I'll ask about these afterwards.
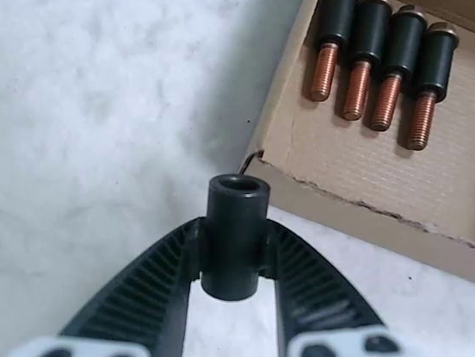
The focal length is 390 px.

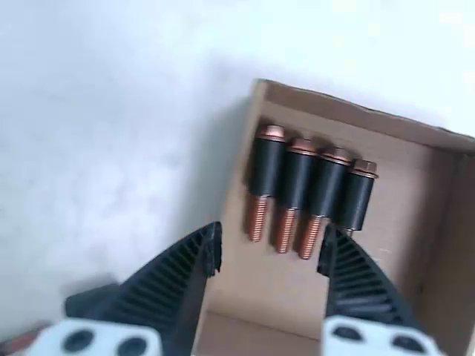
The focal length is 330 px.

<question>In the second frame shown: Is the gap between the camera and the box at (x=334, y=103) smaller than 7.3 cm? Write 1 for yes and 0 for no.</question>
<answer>0</answer>
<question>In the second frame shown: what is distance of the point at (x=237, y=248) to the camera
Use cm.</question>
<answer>22.2</answer>
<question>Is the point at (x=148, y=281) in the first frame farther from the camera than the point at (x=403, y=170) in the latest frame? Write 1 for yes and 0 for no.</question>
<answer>0</answer>
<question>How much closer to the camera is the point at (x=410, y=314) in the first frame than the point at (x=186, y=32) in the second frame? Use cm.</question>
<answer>3.5</answer>
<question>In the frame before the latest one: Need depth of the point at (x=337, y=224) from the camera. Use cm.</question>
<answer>17.0</answer>
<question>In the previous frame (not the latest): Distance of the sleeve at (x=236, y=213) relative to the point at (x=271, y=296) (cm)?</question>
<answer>6.5</answer>
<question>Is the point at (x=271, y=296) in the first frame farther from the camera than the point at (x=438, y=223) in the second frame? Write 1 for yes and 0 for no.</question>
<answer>0</answer>
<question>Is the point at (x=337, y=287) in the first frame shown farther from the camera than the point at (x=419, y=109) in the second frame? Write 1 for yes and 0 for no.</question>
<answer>0</answer>
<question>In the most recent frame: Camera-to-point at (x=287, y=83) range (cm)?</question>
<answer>21.2</answer>
